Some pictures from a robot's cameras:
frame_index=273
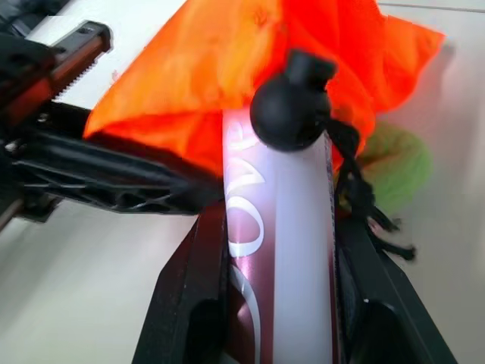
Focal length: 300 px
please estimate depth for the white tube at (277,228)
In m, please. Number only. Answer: 0.063
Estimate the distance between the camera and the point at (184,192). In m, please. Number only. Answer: 0.092
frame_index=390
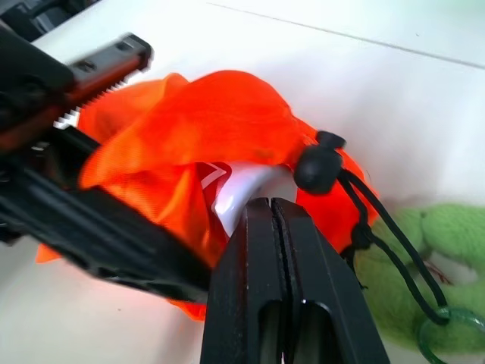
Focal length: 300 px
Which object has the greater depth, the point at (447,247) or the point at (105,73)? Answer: point at (447,247)
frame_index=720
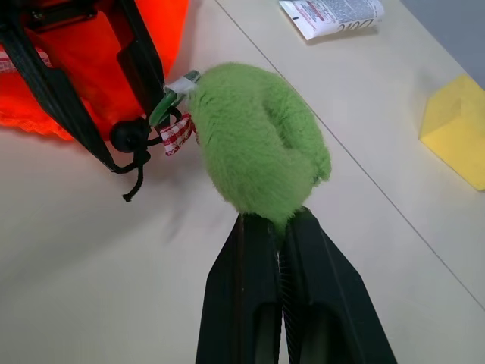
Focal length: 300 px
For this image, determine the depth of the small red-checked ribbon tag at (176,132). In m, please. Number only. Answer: 0.137
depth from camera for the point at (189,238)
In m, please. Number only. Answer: 0.191
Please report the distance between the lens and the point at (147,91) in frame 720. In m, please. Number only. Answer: 0.151
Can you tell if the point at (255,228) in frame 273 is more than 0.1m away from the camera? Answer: No.
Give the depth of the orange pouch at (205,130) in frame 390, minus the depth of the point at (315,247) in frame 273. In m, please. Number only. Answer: 0.026
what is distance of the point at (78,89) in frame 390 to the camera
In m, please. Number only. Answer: 0.090
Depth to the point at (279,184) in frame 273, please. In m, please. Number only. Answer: 0.065
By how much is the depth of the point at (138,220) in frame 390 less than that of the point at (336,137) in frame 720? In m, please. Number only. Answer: 0.215
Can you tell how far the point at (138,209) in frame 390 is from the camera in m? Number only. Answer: 0.089
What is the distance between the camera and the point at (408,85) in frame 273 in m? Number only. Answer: 0.158
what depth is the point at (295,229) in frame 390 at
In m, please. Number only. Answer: 0.077
